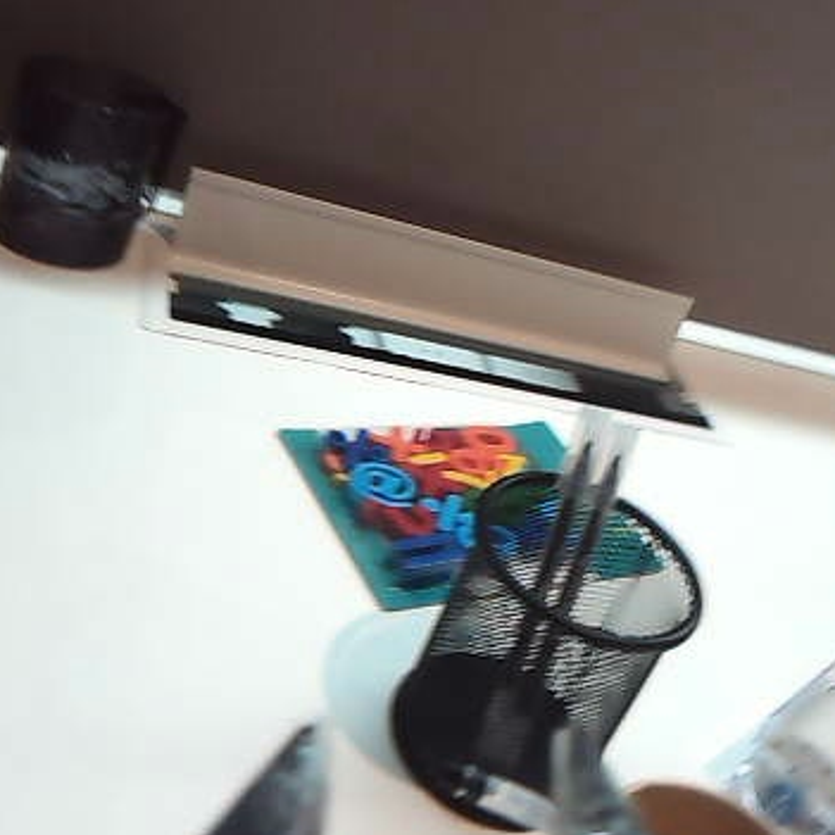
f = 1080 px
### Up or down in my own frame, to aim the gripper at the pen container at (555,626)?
Down

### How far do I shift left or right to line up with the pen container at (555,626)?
0.010 m right

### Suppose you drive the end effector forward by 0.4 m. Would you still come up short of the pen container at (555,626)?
No

